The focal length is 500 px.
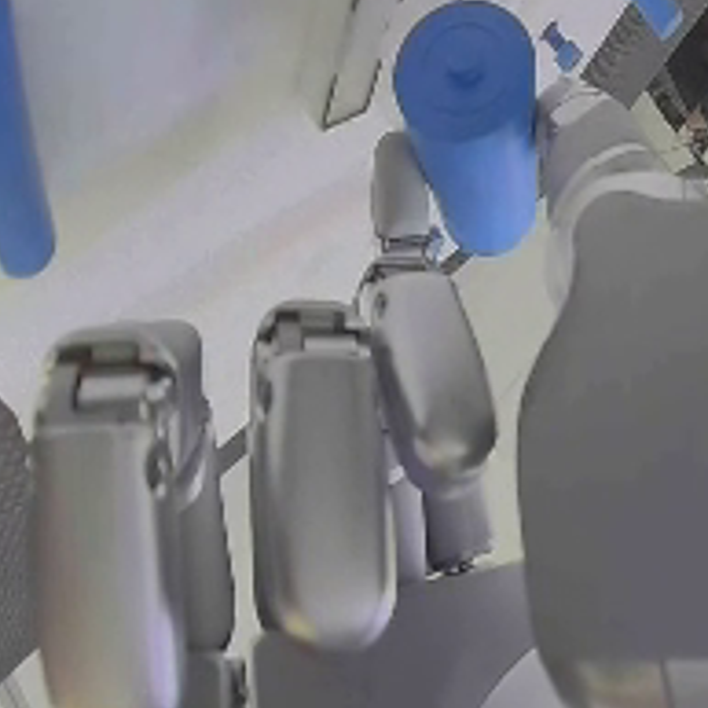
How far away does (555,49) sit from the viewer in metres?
0.211

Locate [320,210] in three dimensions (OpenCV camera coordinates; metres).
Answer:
(-0.015, -0.049, 0.215)

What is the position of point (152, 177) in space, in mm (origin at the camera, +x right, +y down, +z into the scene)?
(-58, -37, 132)

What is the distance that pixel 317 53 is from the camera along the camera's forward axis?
134 mm

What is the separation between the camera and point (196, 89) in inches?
4.68

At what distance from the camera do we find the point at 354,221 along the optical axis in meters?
0.246

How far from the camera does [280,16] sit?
11.7 centimetres

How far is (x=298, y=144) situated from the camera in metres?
0.168

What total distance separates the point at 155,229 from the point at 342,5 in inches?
3.08

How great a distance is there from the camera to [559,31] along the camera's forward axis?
0.209 m

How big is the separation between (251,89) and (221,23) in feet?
0.080

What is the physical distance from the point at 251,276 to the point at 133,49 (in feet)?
0.396

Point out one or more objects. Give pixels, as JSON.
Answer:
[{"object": "short blue cylinder", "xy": [475, 122]}]

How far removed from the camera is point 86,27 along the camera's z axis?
86 millimetres
